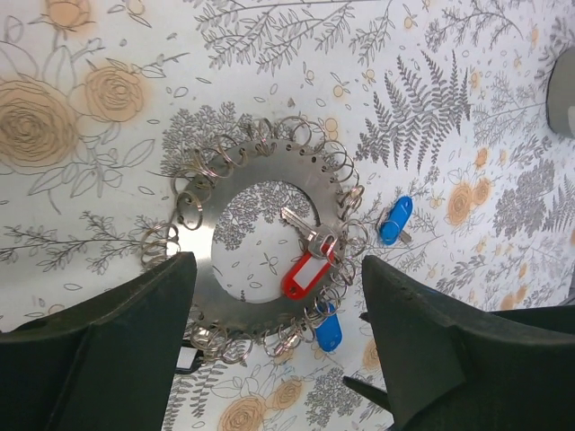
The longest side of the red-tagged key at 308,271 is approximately 3.7 centimetres.
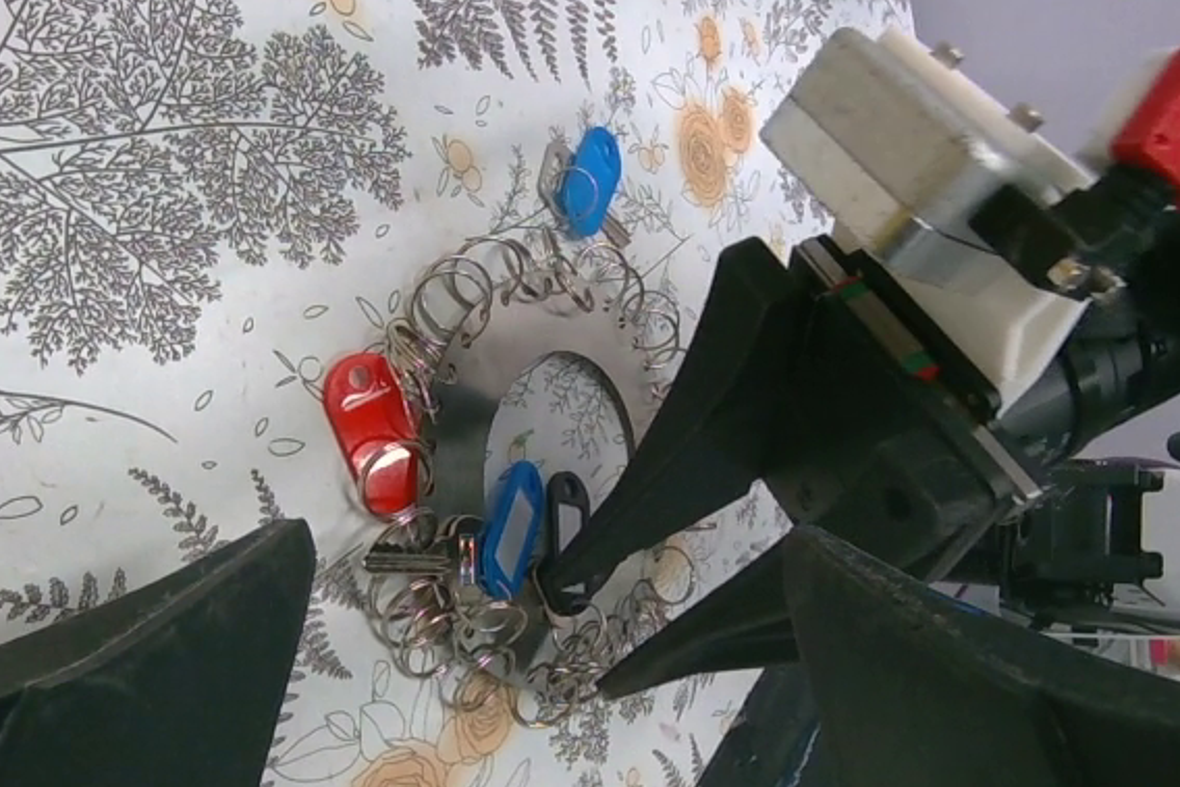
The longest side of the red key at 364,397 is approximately 4.3 centimetres.
